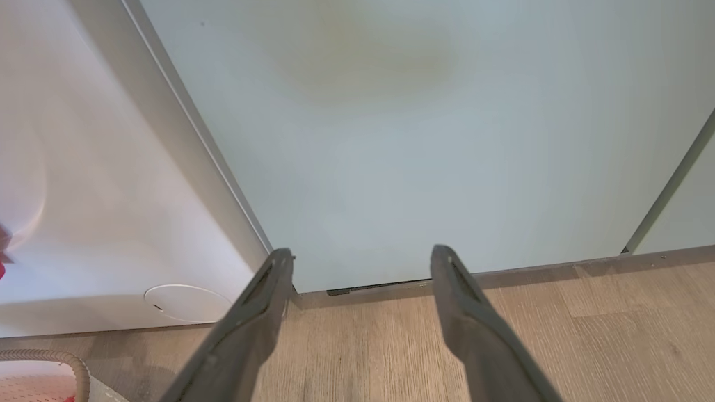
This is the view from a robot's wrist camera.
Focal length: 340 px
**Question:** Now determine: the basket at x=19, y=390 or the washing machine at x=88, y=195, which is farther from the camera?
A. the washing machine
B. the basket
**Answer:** B.

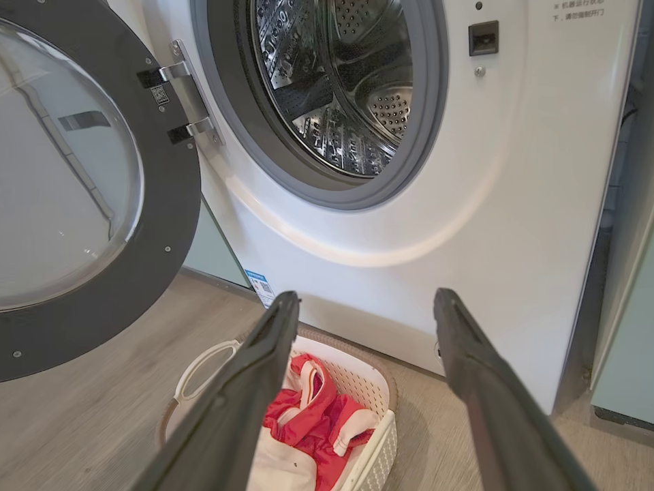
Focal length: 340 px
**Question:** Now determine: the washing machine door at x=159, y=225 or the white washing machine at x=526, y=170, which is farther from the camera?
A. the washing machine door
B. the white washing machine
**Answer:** A.

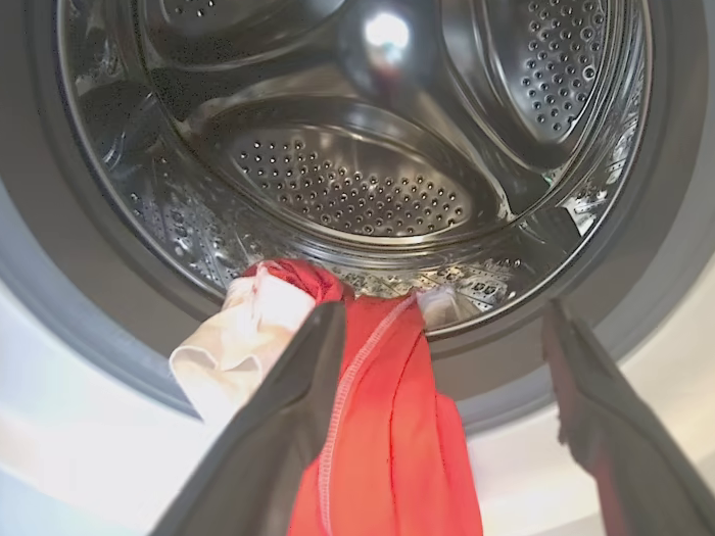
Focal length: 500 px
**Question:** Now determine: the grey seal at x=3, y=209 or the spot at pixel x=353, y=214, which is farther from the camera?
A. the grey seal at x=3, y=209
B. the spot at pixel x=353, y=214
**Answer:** B.

